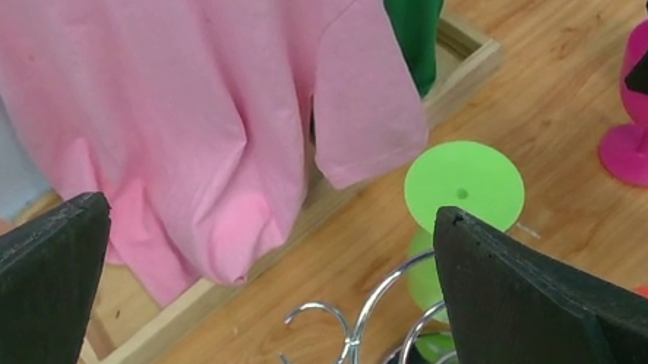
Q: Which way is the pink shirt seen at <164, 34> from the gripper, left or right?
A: left
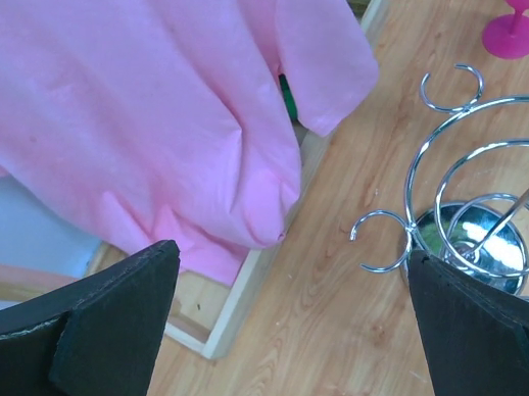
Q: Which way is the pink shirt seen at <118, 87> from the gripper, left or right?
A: left
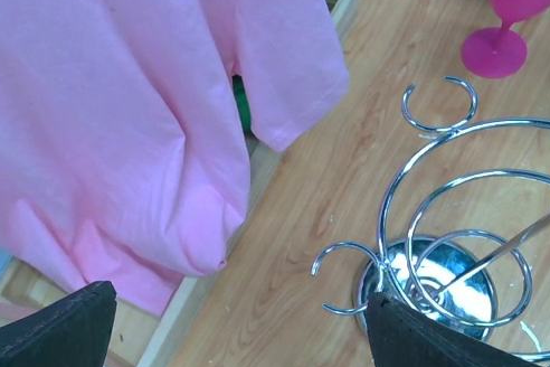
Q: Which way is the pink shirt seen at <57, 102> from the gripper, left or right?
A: left
